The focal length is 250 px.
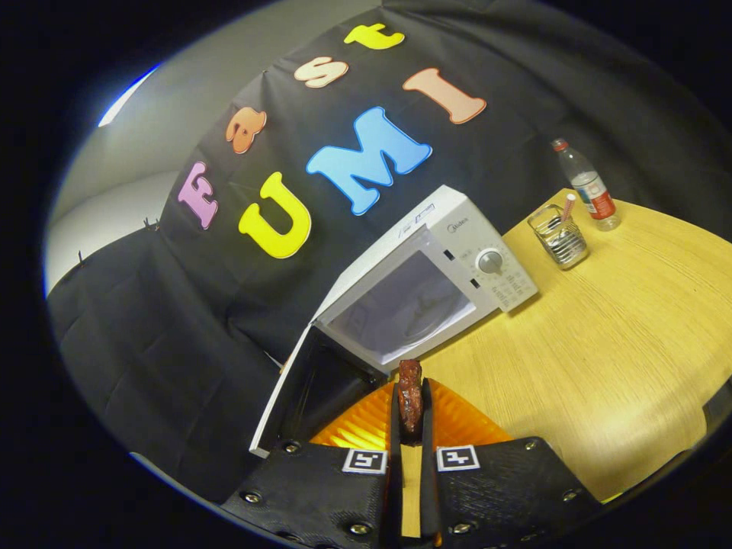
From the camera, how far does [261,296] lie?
3.346 feet

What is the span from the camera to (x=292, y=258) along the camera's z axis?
3.106 feet

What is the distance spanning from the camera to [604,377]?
0.564 ft

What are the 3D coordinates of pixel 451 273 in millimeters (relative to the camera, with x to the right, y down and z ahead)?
(144, -3, 407)

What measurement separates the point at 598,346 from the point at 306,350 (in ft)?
1.520

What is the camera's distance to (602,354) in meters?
0.197

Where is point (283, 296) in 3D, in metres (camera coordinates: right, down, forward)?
(-0.349, 0.099, 1.005)

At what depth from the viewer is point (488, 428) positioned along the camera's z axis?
72 millimetres

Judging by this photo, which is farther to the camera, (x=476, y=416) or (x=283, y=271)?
(x=283, y=271)

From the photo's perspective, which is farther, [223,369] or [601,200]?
[223,369]

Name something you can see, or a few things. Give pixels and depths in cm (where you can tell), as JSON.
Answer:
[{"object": "microwave", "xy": [449, 266], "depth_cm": 40.0}, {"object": "food", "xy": [409, 396]}]

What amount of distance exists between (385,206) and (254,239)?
550mm

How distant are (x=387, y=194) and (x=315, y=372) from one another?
2.141 ft

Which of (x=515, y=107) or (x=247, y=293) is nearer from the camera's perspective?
(x=515, y=107)

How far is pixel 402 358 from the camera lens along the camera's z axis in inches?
20.53

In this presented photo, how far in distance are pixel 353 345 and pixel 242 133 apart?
104.2cm

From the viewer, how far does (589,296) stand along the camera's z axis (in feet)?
0.899

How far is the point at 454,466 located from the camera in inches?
1.91
